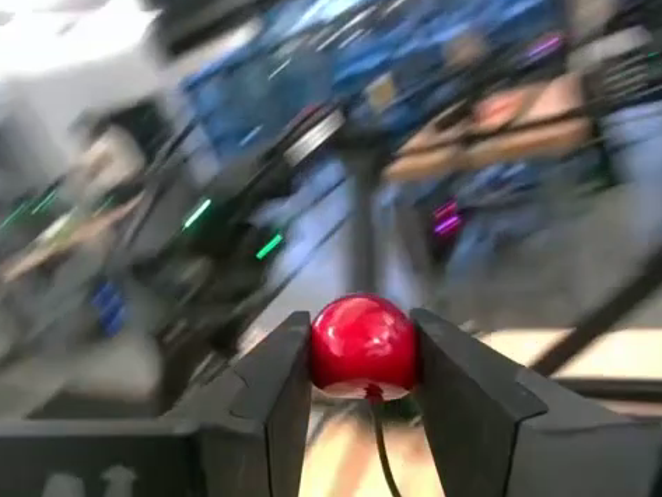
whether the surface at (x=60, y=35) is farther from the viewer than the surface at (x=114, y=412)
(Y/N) Y.
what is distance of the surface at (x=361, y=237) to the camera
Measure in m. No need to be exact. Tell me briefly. The camera sees the surface at (x=361, y=237) at a depth of 0.6 m.
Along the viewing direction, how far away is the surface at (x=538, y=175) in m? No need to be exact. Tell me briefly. In this image, the depth of the surface at (x=538, y=175) is roughly 2.3 m.
